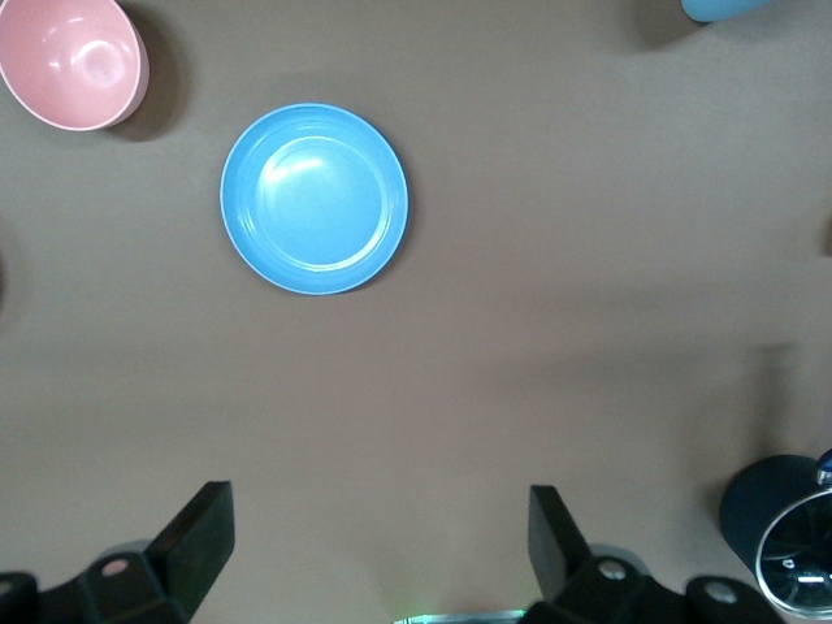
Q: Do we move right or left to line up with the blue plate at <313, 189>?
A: left
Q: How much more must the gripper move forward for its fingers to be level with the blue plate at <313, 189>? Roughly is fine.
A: 40 centimeters
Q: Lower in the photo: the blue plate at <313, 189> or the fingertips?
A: the fingertips
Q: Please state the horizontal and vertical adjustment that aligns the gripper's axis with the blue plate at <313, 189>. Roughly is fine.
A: 10 centimeters left, 15 centimeters up
